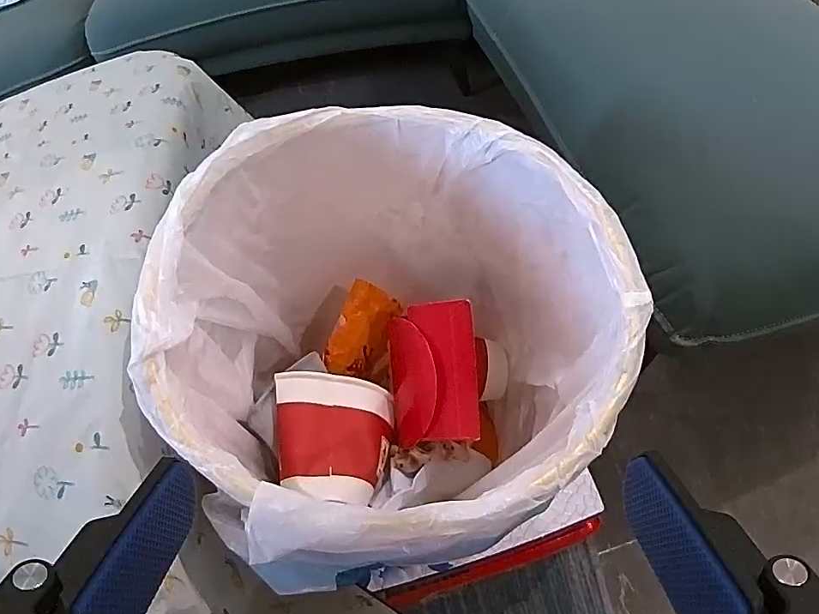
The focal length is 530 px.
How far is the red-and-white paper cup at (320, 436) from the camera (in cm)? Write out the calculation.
True size ≈ 7.5 cm
Edge pixels: (275, 432), (389, 443)
Size in pixels = √((389 - 275)² + (443 - 432)²) = 115 px
Distance from the camera = focal length · true size / size in pixels = 530 · 7.5 / 115 = 34.6 cm
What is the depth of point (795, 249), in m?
0.394
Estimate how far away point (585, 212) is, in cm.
27.4
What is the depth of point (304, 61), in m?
1.156
